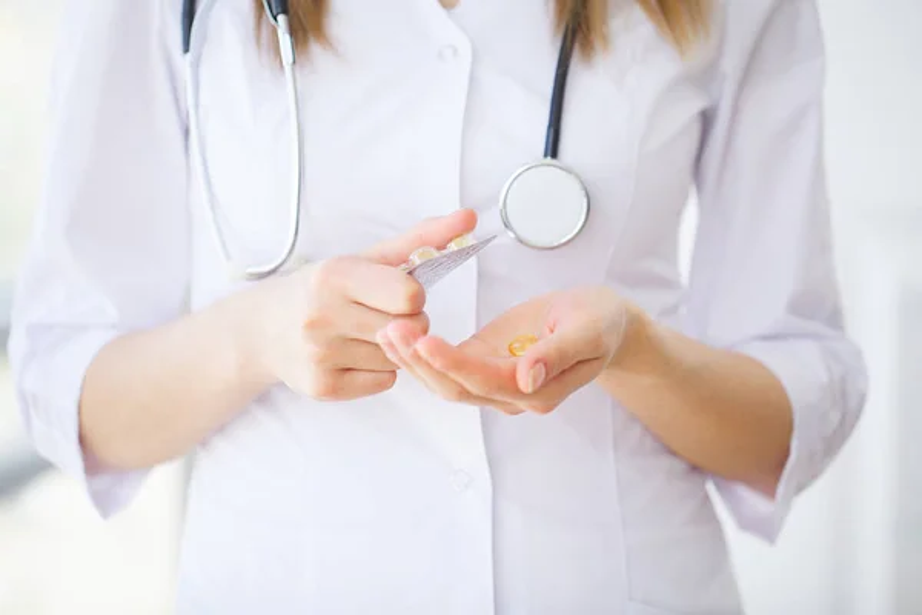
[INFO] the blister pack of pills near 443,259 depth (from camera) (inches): 27.7
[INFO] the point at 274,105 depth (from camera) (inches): 33.4
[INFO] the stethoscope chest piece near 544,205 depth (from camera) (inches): 32.7
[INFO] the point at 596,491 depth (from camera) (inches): 33.7
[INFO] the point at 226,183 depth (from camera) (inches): 33.4
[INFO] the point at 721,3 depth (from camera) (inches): 35.9
